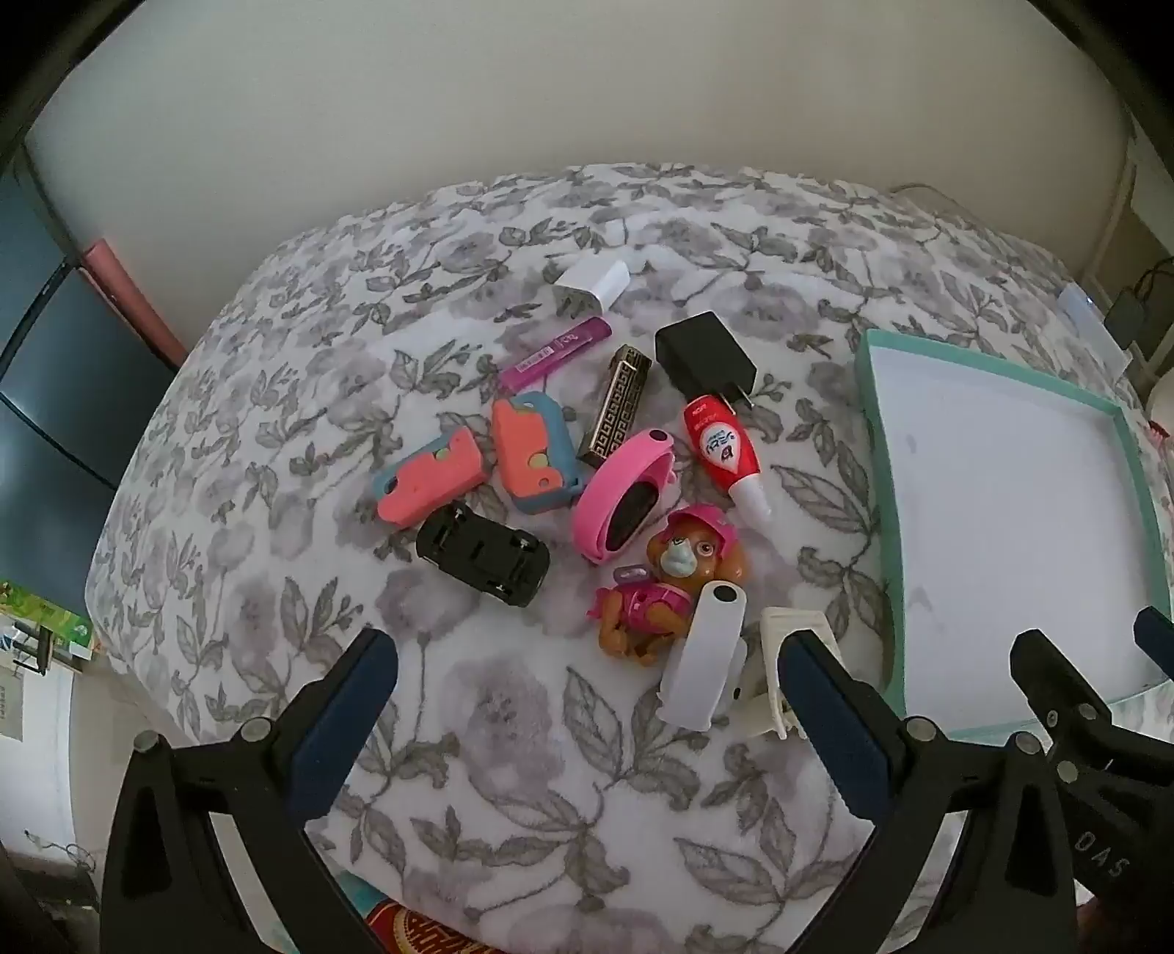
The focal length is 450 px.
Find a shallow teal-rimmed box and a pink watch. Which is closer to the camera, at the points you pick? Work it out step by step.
Shallow teal-rimmed box: pixel (874, 339), depth ≈ 23.0 cm
Pink watch: pixel (625, 488), depth ≈ 19.3 cm
Comparison: 19.3 < 23.0
Answer: pink watch
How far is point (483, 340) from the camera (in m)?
0.319
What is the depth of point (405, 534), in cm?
25.8
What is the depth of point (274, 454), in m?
0.318
